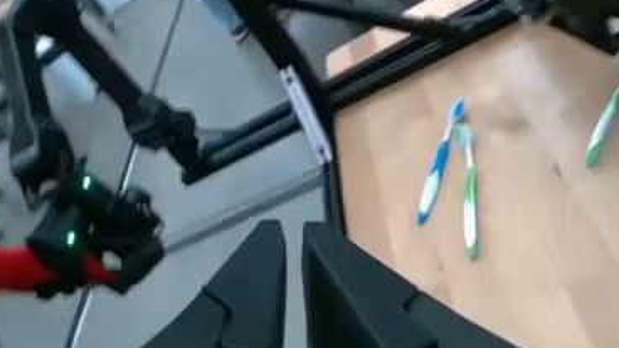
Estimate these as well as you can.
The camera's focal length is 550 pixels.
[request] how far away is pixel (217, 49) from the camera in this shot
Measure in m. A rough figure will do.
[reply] 3.81 m
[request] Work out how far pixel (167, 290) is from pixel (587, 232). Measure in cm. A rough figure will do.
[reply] 200 cm
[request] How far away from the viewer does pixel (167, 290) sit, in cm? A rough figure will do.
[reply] 228 cm
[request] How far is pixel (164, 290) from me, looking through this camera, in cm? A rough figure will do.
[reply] 229 cm
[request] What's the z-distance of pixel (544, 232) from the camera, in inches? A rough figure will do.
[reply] 21 in
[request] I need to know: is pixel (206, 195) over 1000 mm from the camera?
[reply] yep
